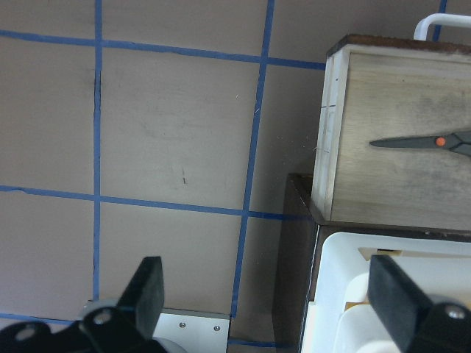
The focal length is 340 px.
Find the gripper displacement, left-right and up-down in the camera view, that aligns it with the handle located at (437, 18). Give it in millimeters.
182 mm to the right and 155 mm up, then it's aligned.
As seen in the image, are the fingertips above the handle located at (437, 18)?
No.
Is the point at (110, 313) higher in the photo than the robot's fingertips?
No.
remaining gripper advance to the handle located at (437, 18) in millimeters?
Estimated 228 mm.
